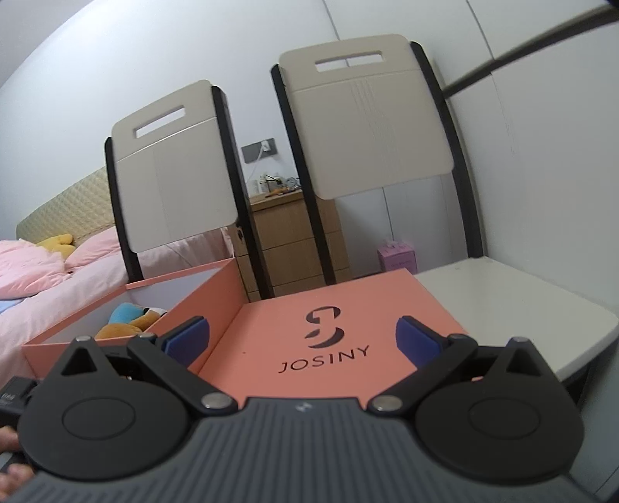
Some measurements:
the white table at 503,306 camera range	13in
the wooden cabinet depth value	41in
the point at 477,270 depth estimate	18in
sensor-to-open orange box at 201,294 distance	15in
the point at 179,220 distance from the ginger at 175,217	can't see any ginger
